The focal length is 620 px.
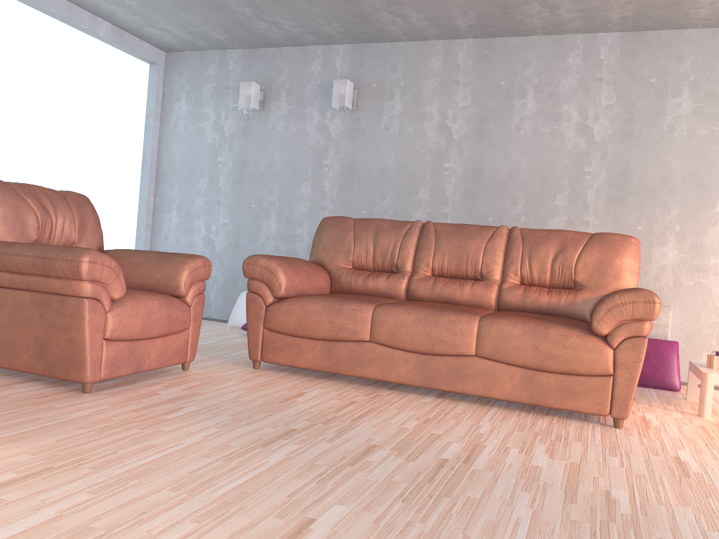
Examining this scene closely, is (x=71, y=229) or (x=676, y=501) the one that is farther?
(x=71, y=229)

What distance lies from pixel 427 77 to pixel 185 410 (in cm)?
347

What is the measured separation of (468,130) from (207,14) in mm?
2224

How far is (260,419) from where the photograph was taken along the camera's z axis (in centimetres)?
251

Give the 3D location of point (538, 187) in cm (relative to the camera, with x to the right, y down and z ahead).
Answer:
(135, -62, 468)

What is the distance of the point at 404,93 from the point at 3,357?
11.5 ft

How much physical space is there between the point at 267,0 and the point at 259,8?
17cm

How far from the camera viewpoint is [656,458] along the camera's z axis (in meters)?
2.44

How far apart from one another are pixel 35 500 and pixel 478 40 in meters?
4.41

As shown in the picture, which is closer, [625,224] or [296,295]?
[296,295]

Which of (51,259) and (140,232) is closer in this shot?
(51,259)

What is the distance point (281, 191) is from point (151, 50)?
6.05 feet

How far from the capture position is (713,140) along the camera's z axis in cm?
427

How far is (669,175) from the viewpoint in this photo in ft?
14.3

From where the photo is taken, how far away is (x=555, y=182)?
4635mm

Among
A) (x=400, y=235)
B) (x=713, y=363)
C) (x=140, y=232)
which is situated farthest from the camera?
(x=140, y=232)

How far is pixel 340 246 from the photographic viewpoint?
4.12 m

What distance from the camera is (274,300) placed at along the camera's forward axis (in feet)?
11.6

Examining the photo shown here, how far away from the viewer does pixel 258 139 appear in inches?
218

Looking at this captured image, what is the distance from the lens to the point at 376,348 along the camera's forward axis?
10.7 feet

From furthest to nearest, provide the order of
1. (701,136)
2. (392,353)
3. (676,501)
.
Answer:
(701,136) → (392,353) → (676,501)

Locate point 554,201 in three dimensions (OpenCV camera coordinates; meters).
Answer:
(1.45, -0.51, 4.63)

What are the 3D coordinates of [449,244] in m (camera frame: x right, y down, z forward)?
(0.56, -0.16, 3.87)
